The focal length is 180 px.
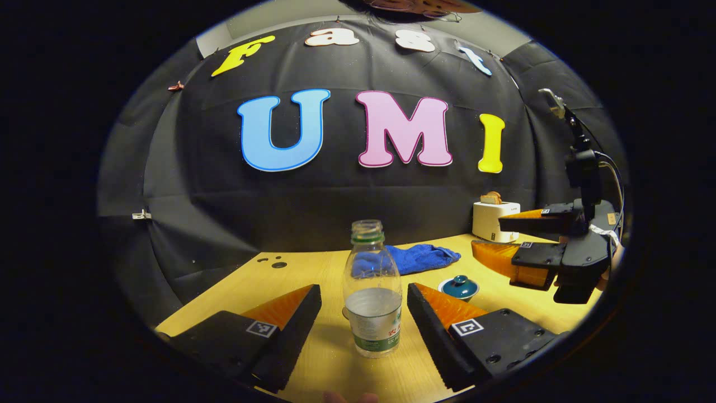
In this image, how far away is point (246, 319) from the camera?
0.063m

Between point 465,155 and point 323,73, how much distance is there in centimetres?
63.0

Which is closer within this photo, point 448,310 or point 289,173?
point 448,310

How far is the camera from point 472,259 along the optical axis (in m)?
0.463

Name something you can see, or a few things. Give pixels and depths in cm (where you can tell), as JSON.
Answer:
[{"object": "toaster", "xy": [491, 221], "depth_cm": 56.2}, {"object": "uncapped clear water bottle", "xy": [373, 291]}, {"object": "teacup", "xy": [458, 286]}]

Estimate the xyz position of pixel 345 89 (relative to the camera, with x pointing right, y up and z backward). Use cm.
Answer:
(-5.6, 43.4, -47.9)

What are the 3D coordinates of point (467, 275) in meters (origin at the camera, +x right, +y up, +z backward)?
(0.273, -0.206, -0.376)

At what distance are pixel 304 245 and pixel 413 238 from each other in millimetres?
409

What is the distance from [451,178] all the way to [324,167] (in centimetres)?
45.7

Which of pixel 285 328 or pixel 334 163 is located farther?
pixel 334 163

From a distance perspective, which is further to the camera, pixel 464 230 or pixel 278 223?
pixel 464 230

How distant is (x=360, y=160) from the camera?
54.1 cm

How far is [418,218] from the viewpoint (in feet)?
2.116

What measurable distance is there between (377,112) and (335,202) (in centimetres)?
36.2

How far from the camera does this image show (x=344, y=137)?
51.9cm

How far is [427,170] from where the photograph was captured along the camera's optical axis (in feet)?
1.946

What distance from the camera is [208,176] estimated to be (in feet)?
1.545

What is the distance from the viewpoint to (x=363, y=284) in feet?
0.448
